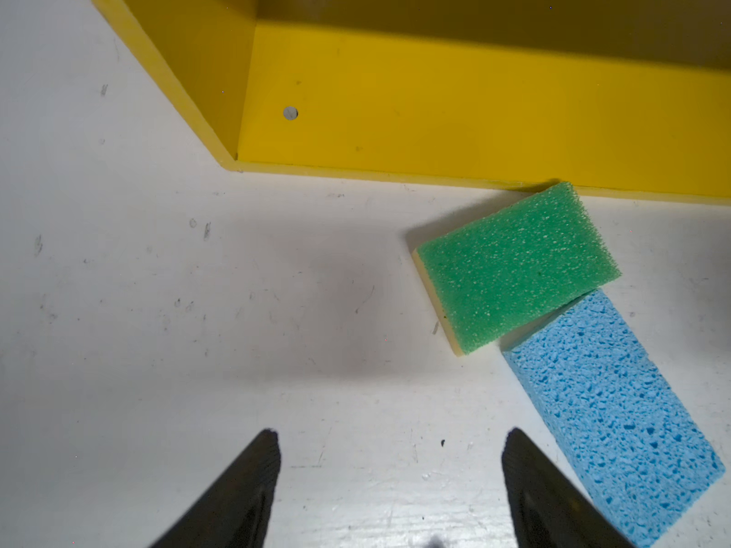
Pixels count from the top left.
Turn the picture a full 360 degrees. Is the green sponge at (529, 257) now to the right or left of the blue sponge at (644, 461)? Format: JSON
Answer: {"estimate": "left"}
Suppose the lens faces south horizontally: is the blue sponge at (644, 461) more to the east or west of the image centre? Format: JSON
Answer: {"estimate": "west"}
